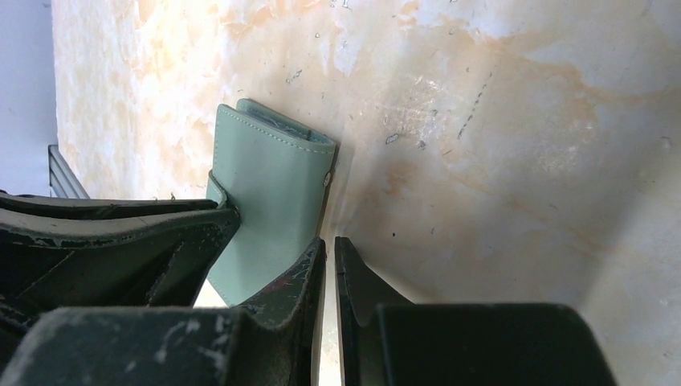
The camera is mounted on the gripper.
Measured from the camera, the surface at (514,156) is 10.4 centimetres away.
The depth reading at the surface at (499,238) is 10.9 centimetres.
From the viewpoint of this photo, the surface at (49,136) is 55.7 centimetres away.
